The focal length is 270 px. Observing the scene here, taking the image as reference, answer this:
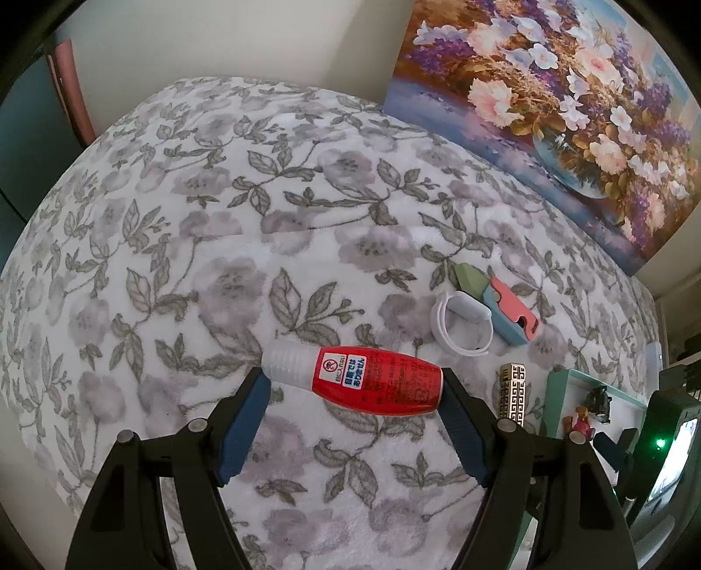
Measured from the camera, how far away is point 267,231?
0.231 m

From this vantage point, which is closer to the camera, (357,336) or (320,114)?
(357,336)

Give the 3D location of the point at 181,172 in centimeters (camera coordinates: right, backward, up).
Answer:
(-20.2, -24.9, 15.5)

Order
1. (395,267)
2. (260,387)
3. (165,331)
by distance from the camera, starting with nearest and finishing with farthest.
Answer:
(260,387) → (165,331) → (395,267)

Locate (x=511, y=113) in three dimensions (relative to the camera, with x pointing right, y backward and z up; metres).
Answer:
(0.232, -0.261, 0.268)

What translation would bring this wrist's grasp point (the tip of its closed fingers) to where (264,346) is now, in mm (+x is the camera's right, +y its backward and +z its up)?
(-64, -64, 1)

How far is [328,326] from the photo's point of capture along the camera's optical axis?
209mm

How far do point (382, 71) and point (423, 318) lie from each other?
422 millimetres

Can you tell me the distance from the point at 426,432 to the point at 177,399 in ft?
0.643

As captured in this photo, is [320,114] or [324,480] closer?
[324,480]

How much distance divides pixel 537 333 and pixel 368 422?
20.1 centimetres

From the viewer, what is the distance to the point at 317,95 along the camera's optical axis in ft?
1.134

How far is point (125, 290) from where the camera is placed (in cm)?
18.9

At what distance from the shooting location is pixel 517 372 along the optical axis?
0.200m

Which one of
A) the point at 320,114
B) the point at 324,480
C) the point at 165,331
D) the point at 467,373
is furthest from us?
the point at 320,114

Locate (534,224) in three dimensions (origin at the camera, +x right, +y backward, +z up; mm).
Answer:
(257, -299, 107)

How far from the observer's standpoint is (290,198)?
0.251 meters

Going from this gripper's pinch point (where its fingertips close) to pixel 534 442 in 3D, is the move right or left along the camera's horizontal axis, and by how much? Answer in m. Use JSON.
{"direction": "right", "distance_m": 0.060}

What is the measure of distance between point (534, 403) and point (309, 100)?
503 millimetres

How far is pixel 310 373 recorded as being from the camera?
0.328 ft

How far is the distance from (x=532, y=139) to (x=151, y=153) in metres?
0.549

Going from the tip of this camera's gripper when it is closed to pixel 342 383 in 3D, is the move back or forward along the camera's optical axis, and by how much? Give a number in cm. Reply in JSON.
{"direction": "back", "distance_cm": 3.3}

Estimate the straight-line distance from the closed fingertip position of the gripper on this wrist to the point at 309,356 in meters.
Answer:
0.034

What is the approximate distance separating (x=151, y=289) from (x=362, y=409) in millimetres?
214

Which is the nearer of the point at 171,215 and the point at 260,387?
the point at 260,387

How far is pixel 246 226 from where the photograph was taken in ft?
0.756

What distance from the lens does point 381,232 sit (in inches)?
9.47
